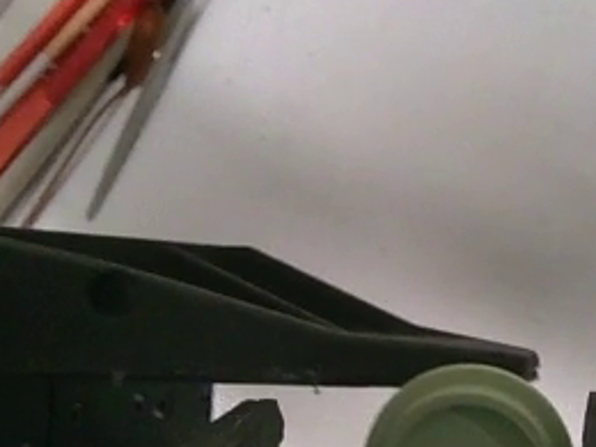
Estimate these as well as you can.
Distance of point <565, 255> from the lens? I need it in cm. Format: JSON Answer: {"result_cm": 35.6}
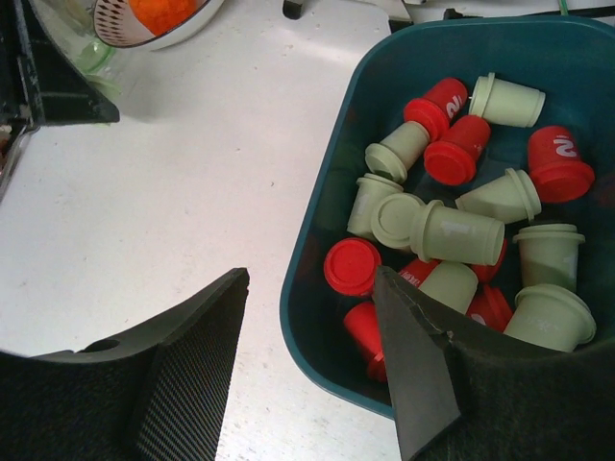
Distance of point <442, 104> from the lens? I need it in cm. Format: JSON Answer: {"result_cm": 26.6}
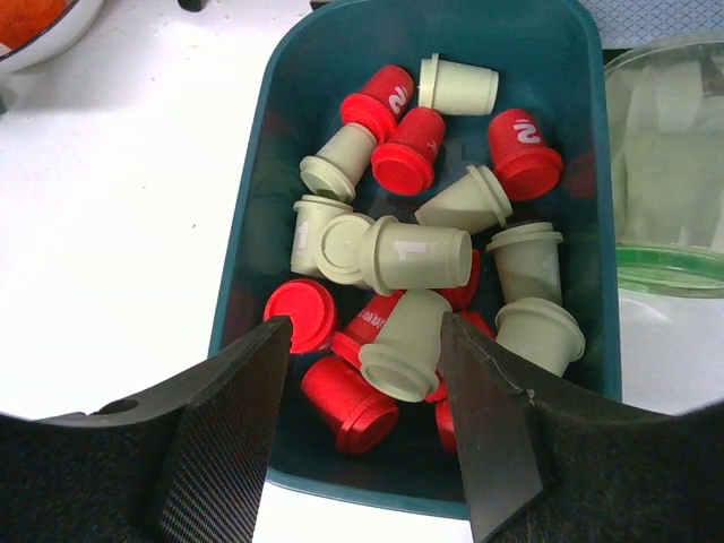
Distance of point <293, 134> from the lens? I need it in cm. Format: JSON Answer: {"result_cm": 25.5}
